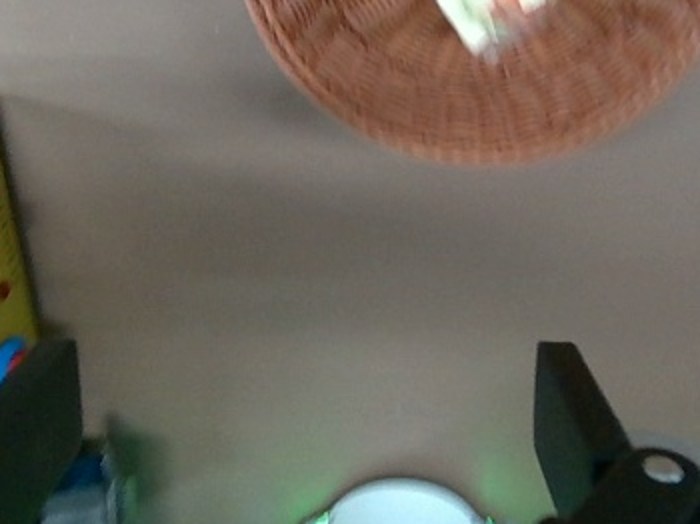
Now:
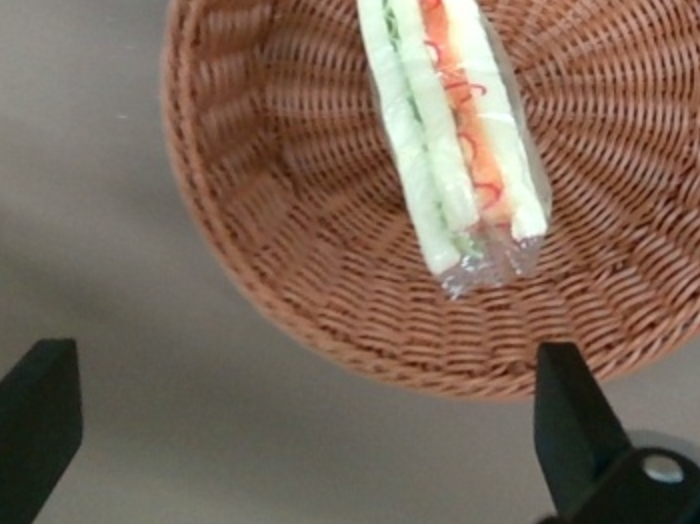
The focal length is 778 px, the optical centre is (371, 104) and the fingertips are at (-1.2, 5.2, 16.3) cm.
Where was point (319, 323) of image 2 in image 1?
[410, 137]
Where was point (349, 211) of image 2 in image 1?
[410, 46]
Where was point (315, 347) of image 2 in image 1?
[412, 156]
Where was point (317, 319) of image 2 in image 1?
[408, 134]
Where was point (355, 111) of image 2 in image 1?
out of view
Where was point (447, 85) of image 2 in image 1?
out of view
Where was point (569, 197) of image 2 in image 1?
out of view
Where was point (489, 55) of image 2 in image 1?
out of view
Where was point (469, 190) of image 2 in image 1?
out of view
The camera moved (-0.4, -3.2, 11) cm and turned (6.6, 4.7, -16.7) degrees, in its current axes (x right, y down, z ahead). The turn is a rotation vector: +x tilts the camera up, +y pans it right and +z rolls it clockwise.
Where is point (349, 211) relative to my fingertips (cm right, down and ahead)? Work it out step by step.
Same point in image 1: (410, 46)
Lens distortion: small
Corrected for the turn = (410, 46) rotated by (-6.6, -4.7, 16.7) degrees = (349, 139)
Shift in y = 139 - 211 = -72 px
Pixels from centre = 139 - 104 = 35 px
Depth = (focal length * move down - pixels from centre * move ahead) / shift = (778 * (-3.2) - 35 * 11) / (-72) = (-2489.6 - 385) / (-72) = -2874.6 / (-72) = 39.9 cm
Right of the camera = (x - centre x) * depth / focal length = (349 - 371) * 39.9 / 778 = -1.1 cm
Down from the camera = (y - centre y) * depth / focal length = (211 - 104) * 39.9 / 778 = 5.5 cm
From the fingertips = (right, down, depth) - fingertips = (-1.1, 5.5, 39.9) - (-1.2, 5.2, 16.3) = (0.1, 0.3, 23.6) cm
Would the fingertips close on that exact spot? no
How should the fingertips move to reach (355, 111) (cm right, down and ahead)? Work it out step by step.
Same point in image 1: out of view, so can't triangulate
Estimated depth: about 38.8 cm
Right of the camera = (x - centre x) * depth / focal length = (355 - 371) * 38.8 / 778 = -0.8 cm
Down from the camera = (y - centre y) * depth / focal length = (111 - 104) * 38.8 / 778 = 0.3 cm
From the fingertips = (right, down, depth) - fingertips = (-0.8, 0.3, 38.8) - (-1.2, 5.2, 16.3) = (0.4, -4.9, 22.5) cm
Would the fingertips close on that exact spot? no
